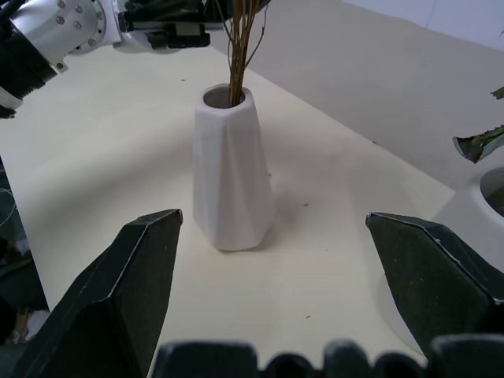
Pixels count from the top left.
To fit around the short vase at (x=232, y=172), the fingers should spread 0.058 m.
The camera depth at the short vase at (x=232, y=172) is 0.235 m.
